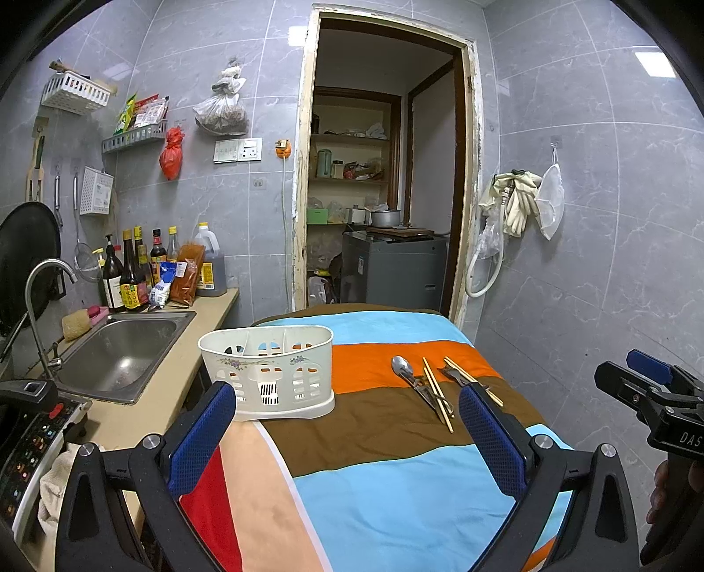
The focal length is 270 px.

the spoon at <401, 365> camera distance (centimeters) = 50.0
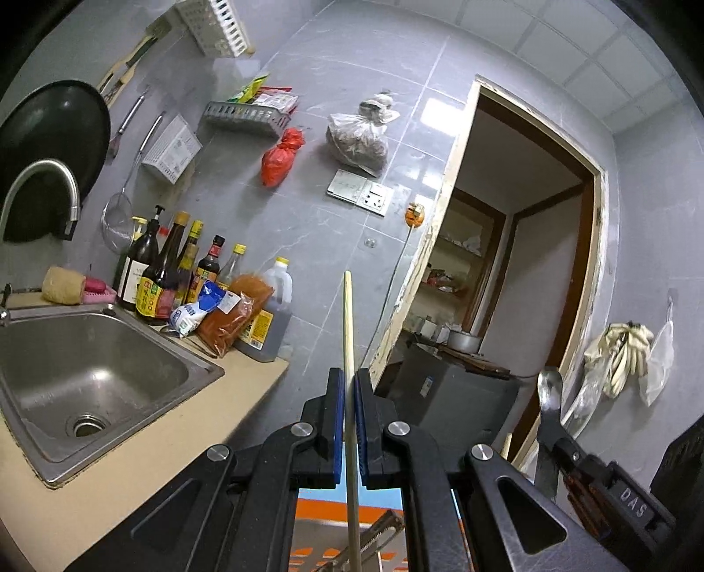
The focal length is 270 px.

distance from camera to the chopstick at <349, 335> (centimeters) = 13.8
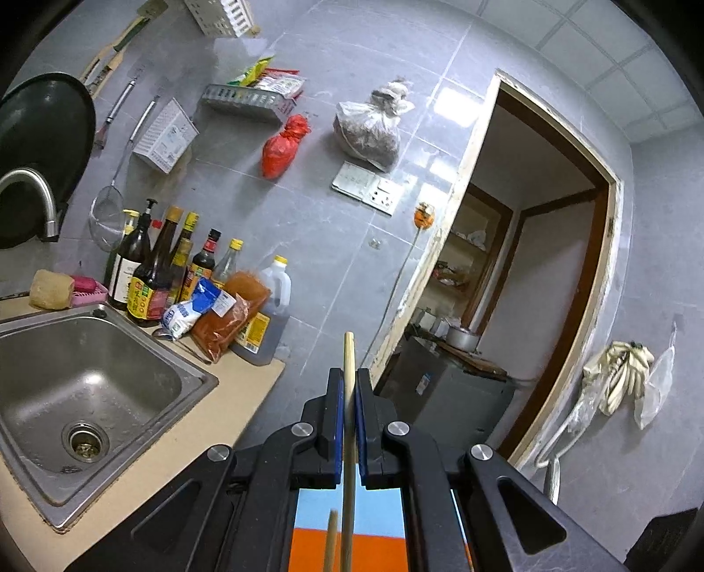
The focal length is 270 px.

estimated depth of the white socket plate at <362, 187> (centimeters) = 63.4
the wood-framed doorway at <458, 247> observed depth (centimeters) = 200.6
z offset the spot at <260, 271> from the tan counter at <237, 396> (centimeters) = 16.3
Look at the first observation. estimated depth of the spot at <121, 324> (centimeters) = 61.9
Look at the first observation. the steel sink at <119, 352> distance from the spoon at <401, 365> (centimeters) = 82.5
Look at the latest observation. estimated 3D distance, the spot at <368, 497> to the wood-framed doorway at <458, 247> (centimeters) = 203.7
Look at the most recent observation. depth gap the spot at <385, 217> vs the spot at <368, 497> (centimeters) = 33.4
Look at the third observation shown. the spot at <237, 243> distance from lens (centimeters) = 61.9
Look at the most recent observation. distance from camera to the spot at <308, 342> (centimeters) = 68.8
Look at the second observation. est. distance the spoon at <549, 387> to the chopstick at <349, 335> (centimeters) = 14.9
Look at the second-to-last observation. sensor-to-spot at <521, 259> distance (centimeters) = 158.0
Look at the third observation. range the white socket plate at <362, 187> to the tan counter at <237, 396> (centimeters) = 55.2
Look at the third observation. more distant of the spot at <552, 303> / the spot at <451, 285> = spot at <451, 285>
